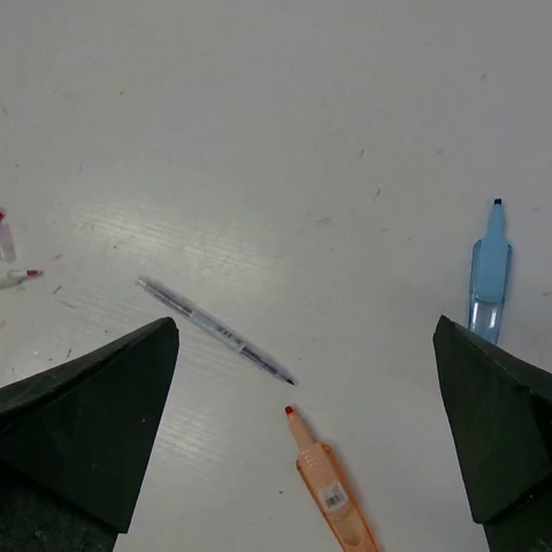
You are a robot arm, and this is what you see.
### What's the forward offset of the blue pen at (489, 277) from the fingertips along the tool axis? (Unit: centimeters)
About 12.6 cm, forward only.

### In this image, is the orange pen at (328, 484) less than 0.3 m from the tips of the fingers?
yes

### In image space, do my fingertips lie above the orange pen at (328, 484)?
Yes.

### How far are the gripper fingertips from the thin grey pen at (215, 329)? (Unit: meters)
0.206 m.

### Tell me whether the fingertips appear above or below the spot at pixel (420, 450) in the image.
The fingertips appear above the spot at pixel (420, 450) in the image.

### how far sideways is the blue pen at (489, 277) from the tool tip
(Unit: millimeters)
It's 127 mm right.

